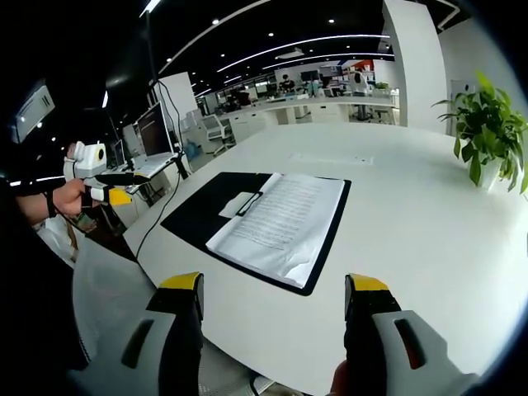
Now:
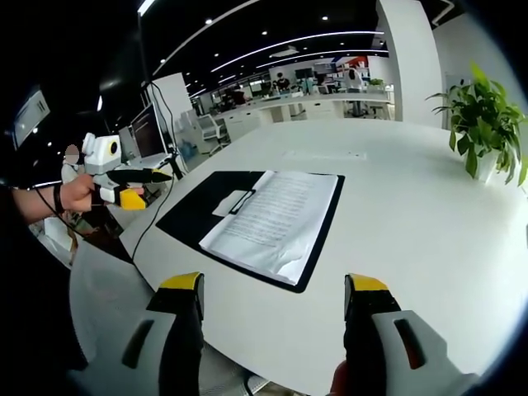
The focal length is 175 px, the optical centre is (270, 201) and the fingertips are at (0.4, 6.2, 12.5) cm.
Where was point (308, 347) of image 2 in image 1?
[313, 349]
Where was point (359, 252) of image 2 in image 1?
[364, 257]
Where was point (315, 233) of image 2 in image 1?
[322, 237]
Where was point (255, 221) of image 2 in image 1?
[262, 223]
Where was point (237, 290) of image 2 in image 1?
[242, 292]
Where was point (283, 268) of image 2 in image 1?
[291, 271]
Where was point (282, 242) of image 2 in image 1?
[290, 246]
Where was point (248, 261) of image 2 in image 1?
[256, 263]
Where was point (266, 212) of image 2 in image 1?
[273, 215]
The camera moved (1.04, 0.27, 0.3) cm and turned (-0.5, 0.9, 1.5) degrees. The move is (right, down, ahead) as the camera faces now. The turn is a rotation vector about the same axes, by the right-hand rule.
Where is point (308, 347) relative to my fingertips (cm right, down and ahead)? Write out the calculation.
In image 1: (313, 349)
Lens distortion: too large to triangulate
Depth ≈ 15.2 cm
Right of the camera ≈ 4.5 cm
Down from the camera ≈ 17.6 cm
Offset = (right, down, depth) − fingertips = (4.5, 17.6, 15.2) − (0.4, 6.2, 12.5) = (4.1, 11.4, 2.7) cm
Would closing now pinch that exact spot? no
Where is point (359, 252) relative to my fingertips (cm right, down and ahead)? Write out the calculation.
In image 1: (364, 257)
Lens distortion: too large to triangulate
Depth ≈ 24.3 cm
Right of the camera ≈ 14.0 cm
Down from the camera ≈ 8.1 cm
Offset = (right, down, depth) − fingertips = (14.0, 8.1, 24.3) − (0.4, 6.2, 12.5) = (13.6, 1.9, 11.8) cm
Would closing now pinch that exact spot? no
